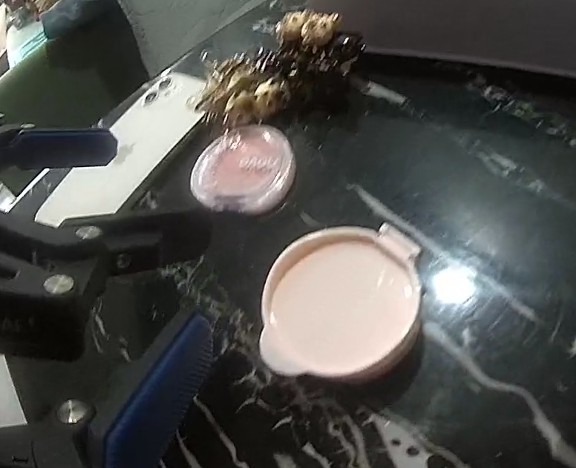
How do the spot at pixel column 32, row 350 and the spot at pixel column 322, row 392 compare, which is closer to the camera?
The spot at pixel column 32, row 350
Distance of the spot at pixel column 436, row 190 from camera < 0.09 meters?
No
Please determine whether the spot at pixel column 97, row 208 is closer to the camera than the spot at pixel column 264, row 219.
No
Do you think the spot at pixel column 452, row 302 or the spot at pixel column 50, row 182 is closer to the camera?
The spot at pixel column 452, row 302
Can you measure the spot at pixel column 50, row 182 to the spot at pixel column 452, row 302?
0.286 meters
